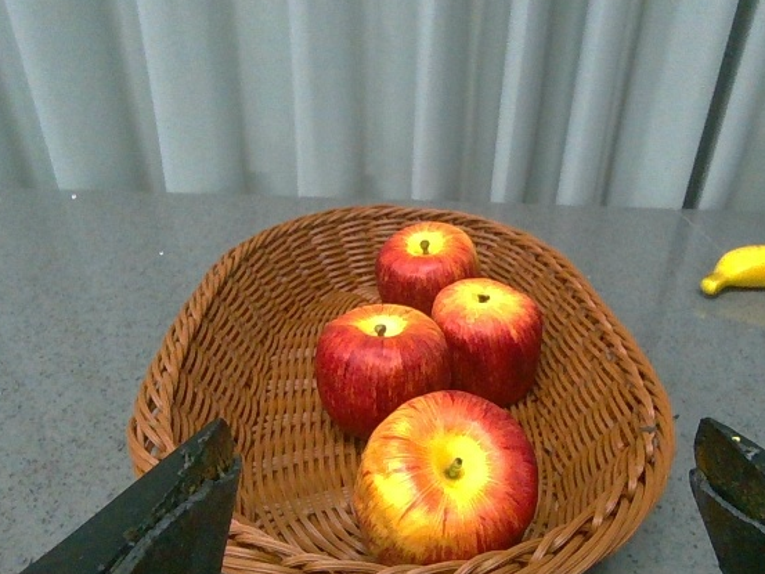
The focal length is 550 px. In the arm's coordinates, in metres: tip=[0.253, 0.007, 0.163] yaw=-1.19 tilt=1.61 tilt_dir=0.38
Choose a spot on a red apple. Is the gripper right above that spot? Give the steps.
Red apple: at (382, 354)
Spot straight below the gripper: below the picture
Gap right in the picture ~ -0.015 m
Gap up in the picture ~ 0.142 m
Picture right, in the arm's axes = (cos(yaw), sin(yaw)) = (cos(-1.19), sin(-1.19)) = (0.372, -0.928)
Picture up, in the arm's axes = (-sin(yaw), cos(yaw)) = (0.928, 0.372)
Move = gap right * picture right + gap up * picture up = -0.015 * (0.372, -0.928) + 0.142 * (0.928, 0.372) = (0.126, 0.067) m
Goal = tip + move = (0.253, 0.007) + (0.126, 0.067) = (0.379, 0.074) m
Length of the move = sqrt(0.126**2 + 0.067**2) = 0.143 m
Lined up (within 0.02 m)? 0.143 >= 0.02, so no
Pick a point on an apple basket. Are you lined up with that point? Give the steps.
Apple basket: at (234, 357)
Spot straight below the gripper: below the picture
Gap right in the picture ~ -0.103 m
Gap up in the picture ~ 0.195 m
Picture right, in the arm's axes = (cos(yaw), sin(yaw)) = (cos(-1.19), sin(-1.19)) = (0.372, -0.928)
Picture up, in the arm's axes = (-sin(yaw), cos(yaw)) = (0.928, 0.372)
Move = gap right * picture right + gap up * picture up = -0.103 * (0.372, -0.928) + 0.195 * (0.928, 0.372) = (0.143, 0.168) m
Goal = tip + move = (0.253, 0.007) + (0.143, 0.168) = (0.396, 0.175) m
Length of the move = sqrt(0.143**2 + 0.168**2) = 0.221 m
Lined up (within 0.02 m)? 0.221 >= 0.02, so no
